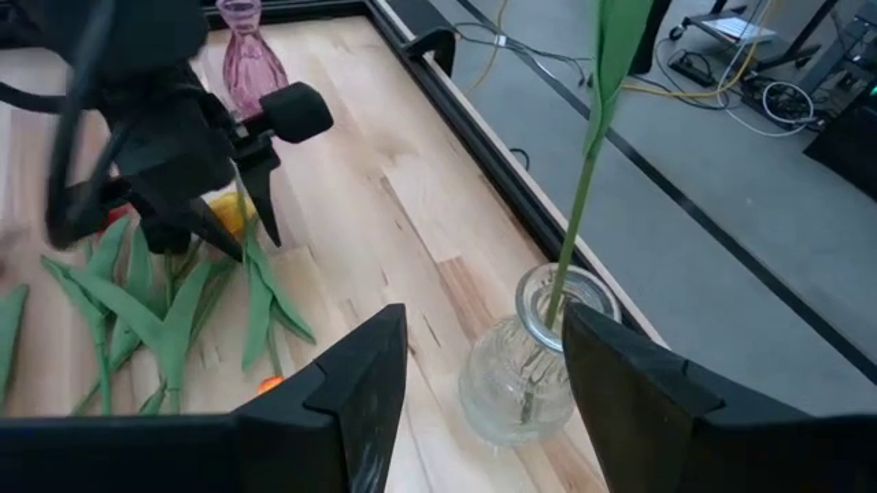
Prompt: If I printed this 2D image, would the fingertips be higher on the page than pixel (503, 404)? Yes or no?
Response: Yes

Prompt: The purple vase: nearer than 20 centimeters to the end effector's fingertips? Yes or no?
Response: No

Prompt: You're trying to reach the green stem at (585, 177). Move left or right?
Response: Right

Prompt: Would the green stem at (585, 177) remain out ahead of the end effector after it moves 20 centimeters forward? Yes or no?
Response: No

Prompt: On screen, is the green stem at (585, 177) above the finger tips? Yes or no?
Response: Yes

